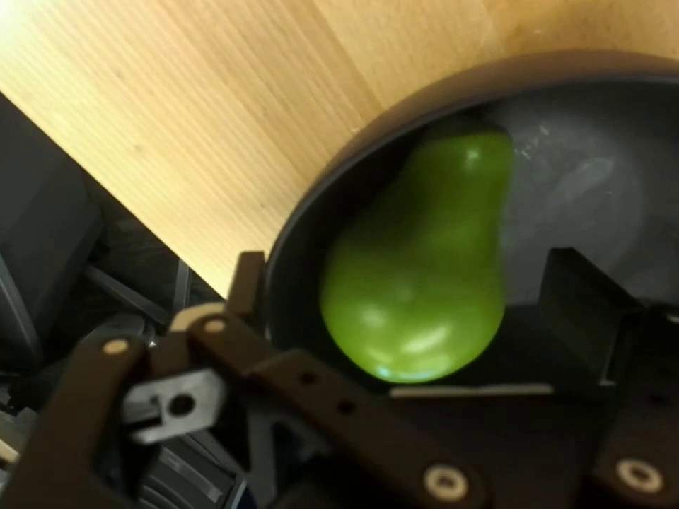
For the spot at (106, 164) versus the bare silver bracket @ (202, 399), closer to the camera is the bare silver bracket @ (202, 399).
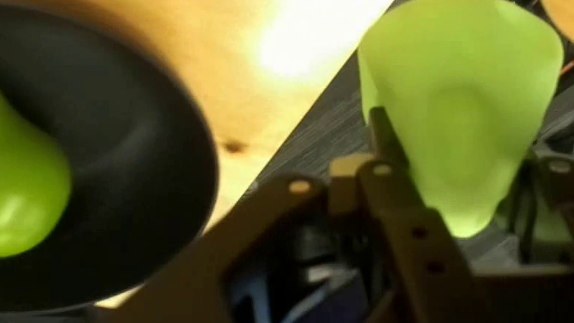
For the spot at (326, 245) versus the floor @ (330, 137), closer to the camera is the spot at (326, 245).
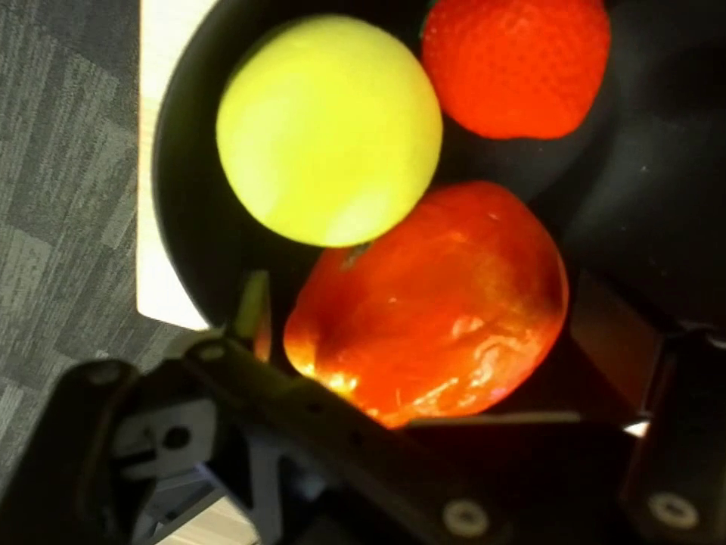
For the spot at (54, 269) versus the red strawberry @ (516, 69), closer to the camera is the red strawberry @ (516, 69).
